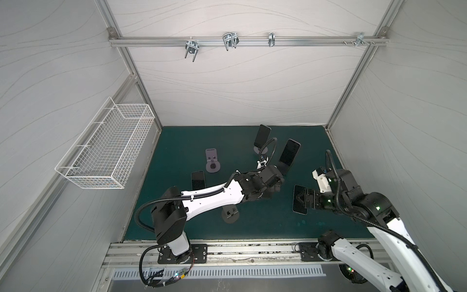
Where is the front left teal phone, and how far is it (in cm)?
(299, 199), 66.5 cm
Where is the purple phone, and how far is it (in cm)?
(288, 156), 98.0 cm
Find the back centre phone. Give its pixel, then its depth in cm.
(263, 133), 101.3 cm
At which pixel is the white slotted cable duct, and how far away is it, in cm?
(258, 271), 71.6 cm
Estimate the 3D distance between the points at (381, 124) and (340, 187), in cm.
53.9
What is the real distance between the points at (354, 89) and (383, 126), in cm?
30.9
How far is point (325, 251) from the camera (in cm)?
65.9
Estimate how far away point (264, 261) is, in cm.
74.1
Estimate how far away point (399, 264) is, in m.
0.428
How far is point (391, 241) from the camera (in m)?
0.410
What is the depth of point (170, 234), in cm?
43.2
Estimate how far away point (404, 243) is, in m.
0.408
